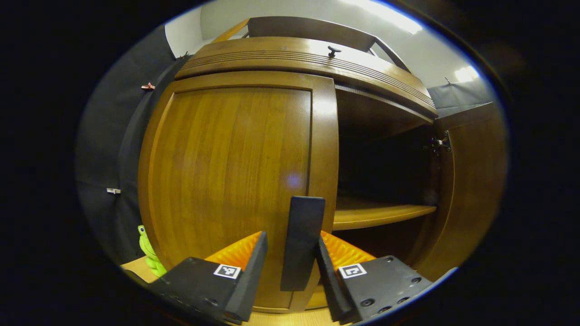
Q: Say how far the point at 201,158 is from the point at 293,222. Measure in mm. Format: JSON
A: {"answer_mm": 124}
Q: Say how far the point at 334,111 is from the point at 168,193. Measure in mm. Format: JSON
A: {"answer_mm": 235}
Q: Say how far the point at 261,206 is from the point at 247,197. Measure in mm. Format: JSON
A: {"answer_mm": 18}
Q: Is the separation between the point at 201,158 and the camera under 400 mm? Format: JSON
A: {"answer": true}
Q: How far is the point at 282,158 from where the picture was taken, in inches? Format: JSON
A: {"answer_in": 5.9}
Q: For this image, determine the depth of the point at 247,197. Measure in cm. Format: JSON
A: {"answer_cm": 14.4}
